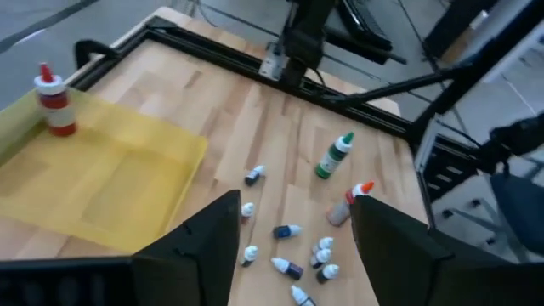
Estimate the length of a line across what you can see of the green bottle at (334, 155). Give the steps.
Actual size ≈ 11.2 cm
Endpoints: (318, 176), (353, 132)
Apparent size = √((353 - 318)² + (176 - 132)²) = 56 px
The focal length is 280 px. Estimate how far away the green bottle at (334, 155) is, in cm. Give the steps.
Distance = focal length · actual size / apparent size = 280 · 11.2 / 56 = 56.0 cm
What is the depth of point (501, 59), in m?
0.551
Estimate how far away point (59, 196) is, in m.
0.370
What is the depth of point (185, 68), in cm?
63.3
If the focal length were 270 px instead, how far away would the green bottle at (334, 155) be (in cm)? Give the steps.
Distance = focal length · actual size / apparent size = 270 · 11.2 / 56 = 54.0 cm
